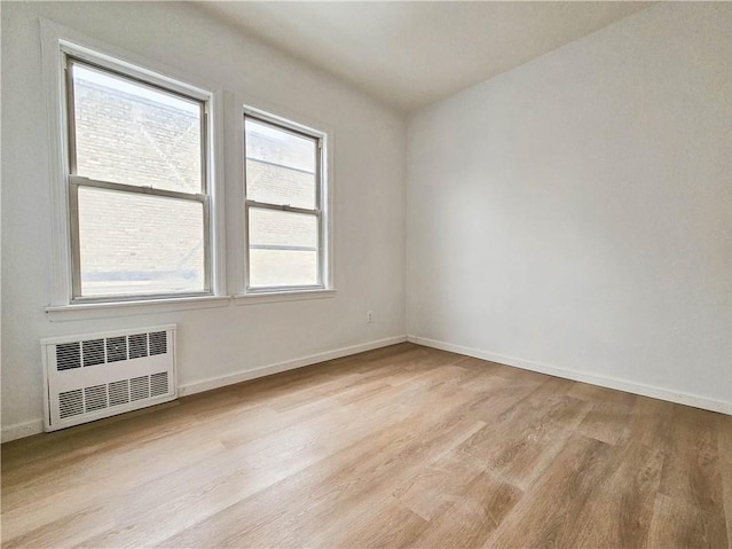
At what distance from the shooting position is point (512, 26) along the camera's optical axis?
2493 mm

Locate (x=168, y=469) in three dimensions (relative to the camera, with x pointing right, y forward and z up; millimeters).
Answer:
(-961, 1531, -949)

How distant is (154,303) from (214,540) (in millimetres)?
1613

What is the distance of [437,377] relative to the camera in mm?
2800

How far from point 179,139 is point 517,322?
3362mm

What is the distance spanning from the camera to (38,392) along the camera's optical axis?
184 centimetres

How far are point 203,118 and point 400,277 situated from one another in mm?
2671

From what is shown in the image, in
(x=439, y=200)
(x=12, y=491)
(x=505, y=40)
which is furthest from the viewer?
(x=439, y=200)

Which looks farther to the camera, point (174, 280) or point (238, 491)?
point (174, 280)

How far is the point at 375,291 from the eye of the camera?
12.4 feet

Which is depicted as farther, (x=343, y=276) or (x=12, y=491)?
(x=343, y=276)

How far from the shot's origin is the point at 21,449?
1.68 meters

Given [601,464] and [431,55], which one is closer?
[601,464]

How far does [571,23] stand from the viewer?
2.46 metres

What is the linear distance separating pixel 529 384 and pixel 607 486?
126 centimetres

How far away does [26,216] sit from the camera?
1790 millimetres

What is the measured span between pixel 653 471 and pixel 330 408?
1.78 metres

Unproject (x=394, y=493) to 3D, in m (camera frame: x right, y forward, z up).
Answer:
(0.12, 1.37, -0.95)

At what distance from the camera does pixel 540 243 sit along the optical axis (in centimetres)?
295

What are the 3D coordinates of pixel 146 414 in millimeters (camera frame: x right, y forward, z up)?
(-1465, 2091, -930)

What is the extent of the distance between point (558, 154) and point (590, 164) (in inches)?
11.2

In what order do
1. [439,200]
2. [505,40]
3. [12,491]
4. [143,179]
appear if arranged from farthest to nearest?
[439,200], [505,40], [143,179], [12,491]

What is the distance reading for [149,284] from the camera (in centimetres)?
226
